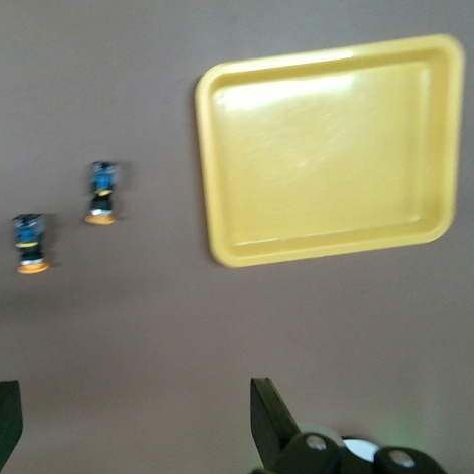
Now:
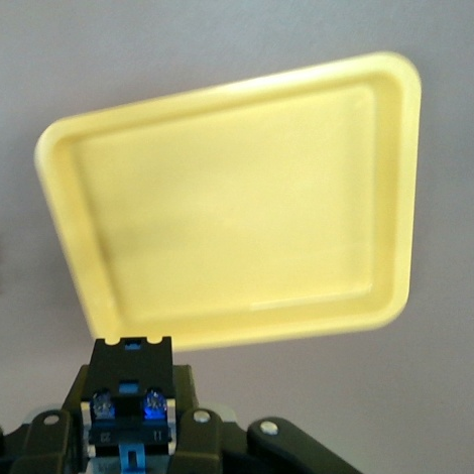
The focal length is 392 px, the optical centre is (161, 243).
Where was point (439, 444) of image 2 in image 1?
[468, 365]
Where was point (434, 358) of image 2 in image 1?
[464, 282]
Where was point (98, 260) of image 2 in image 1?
[220, 186]
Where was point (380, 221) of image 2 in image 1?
[431, 162]
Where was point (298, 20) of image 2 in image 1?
[383, 15]
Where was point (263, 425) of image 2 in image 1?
on the gripper
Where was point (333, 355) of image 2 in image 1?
[390, 279]
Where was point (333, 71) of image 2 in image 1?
[409, 46]
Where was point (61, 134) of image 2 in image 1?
[219, 74]
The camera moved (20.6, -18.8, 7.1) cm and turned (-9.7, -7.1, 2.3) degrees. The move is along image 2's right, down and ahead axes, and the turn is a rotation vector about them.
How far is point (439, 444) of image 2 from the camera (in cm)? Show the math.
In image 1: (468, 365)
Lens distortion: small
Without the rotation = (468, 365) rotated by (9.7, 7.1, -2.3) degrees = (545, 291)
Parallax in y = 291 - 444 = -153 px
Pixels from centre = 291 - 243 = 48 px
Depth = (focal length × move down - pixels from centre × move ahead) / parallax = (392 × (-18.8) - 48 × 7.1) / (-153) = (-7369.6 - 340.8) / (-153) = -7710.4 / (-153) = 50.4 cm
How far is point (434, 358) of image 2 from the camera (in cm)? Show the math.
In image 1: (464, 282)
Lens distortion: small
Without the rotation = (464, 282) rotated by (9.7, 7.1, -2.3) degrees = (550, 201)
Parallax in y = 201 - 358 = -157 px
Pixels from centre = 201 - 243 = -42 px
Depth = (focal length × move down - pixels from centre × move ahead) / parallax = (392 × (-18.8) - (-42) × 7.1) / (-157) = (-7369.6 - (-298.2)) / (-157) = -7071.4 / (-157) = 45.0 cm
